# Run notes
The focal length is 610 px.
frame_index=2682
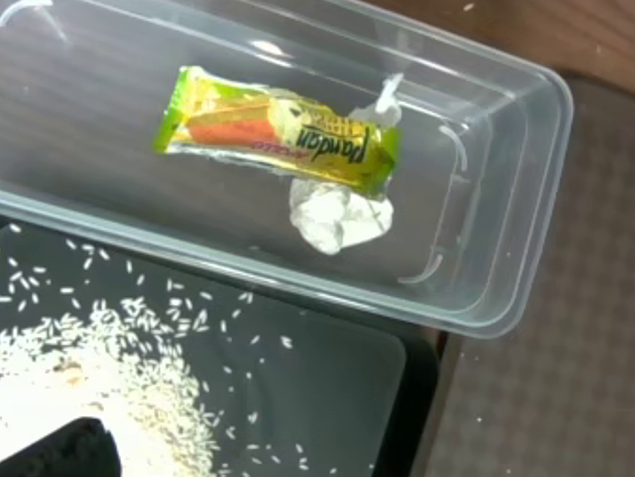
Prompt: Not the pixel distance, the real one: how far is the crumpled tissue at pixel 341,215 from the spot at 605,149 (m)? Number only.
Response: 0.190

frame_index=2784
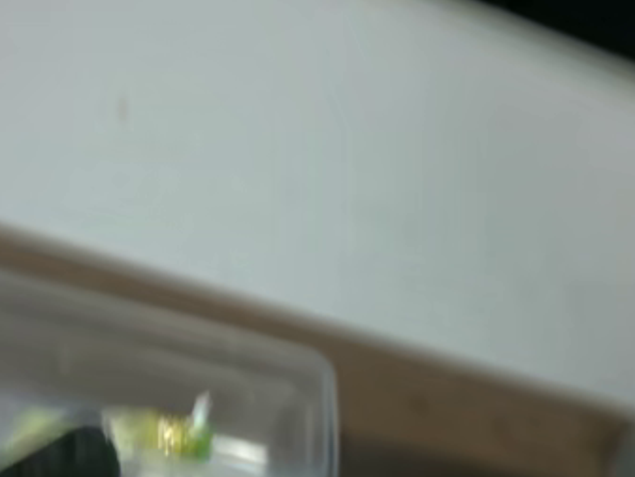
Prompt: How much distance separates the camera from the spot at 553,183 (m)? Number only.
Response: 0.641

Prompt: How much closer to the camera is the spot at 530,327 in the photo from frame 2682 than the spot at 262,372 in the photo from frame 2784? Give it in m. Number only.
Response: 0.076

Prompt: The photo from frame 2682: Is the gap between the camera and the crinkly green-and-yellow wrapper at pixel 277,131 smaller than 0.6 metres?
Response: yes

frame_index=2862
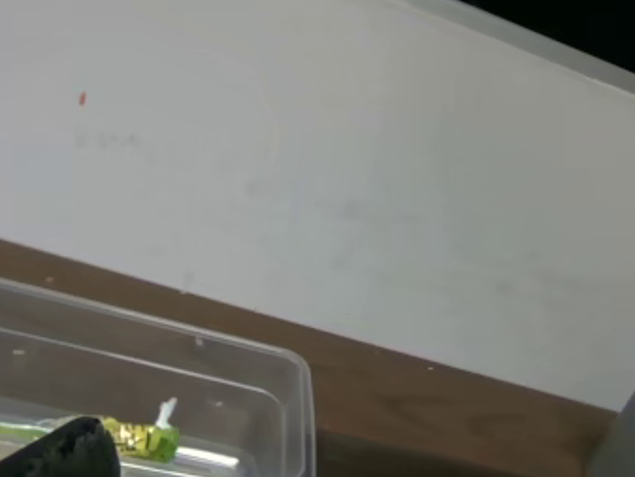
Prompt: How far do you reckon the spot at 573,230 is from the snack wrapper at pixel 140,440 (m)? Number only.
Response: 0.492

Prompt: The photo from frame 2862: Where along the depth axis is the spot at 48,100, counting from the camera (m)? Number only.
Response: 0.610

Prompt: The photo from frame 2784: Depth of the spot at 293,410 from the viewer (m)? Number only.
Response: 0.456

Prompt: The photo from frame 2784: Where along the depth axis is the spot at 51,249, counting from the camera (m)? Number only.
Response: 0.678

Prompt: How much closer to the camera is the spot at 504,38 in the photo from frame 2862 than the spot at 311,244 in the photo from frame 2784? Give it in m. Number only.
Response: 0.090

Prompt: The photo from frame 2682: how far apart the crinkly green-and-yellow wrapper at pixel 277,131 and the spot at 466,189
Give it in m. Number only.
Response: 0.125

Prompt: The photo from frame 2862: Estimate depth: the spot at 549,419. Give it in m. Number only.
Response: 0.672

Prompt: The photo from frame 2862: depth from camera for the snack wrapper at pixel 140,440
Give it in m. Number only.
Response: 0.390

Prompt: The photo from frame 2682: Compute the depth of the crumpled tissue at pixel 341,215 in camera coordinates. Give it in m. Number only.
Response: 0.344

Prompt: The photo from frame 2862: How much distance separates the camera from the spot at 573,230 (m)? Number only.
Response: 0.655

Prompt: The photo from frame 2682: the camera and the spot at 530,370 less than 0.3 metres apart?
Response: no

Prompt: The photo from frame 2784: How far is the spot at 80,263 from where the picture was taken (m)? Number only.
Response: 0.672

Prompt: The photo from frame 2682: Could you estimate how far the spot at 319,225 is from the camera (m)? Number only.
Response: 0.344

